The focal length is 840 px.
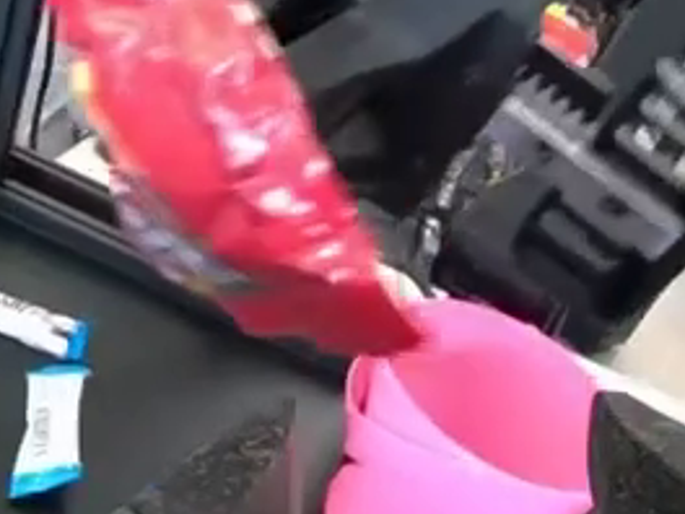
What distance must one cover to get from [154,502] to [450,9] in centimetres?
11.8

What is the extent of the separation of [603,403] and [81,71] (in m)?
0.074

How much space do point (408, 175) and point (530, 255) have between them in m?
0.040

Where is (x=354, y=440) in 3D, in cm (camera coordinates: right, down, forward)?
(0.6, 9.3, 42.2)

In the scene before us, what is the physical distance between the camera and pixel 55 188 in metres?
0.623

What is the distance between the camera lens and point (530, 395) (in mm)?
484

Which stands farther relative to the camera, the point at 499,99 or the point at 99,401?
the point at 99,401

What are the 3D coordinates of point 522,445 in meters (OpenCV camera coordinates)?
(0.105, 0.110, 0.484)

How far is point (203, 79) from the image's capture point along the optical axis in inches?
3.75

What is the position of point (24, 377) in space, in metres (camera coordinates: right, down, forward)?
(-0.177, 0.068, 0.468)

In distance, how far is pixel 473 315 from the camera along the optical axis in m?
0.489

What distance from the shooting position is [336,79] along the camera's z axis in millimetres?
150

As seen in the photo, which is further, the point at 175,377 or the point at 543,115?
the point at 175,377

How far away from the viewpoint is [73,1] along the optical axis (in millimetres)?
100

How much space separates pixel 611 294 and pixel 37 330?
1.280 feet

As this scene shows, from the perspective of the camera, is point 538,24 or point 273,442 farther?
point 538,24

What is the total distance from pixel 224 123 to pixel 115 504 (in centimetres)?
36.6

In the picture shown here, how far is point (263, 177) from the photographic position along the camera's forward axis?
9.6 centimetres

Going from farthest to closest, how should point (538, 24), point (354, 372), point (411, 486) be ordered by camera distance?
point (354, 372)
point (411, 486)
point (538, 24)

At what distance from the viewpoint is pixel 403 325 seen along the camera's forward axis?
9.7cm

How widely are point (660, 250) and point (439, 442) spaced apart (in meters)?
0.205

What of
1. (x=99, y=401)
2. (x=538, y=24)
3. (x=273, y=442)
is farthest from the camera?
(x=99, y=401)

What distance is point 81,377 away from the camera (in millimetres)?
477
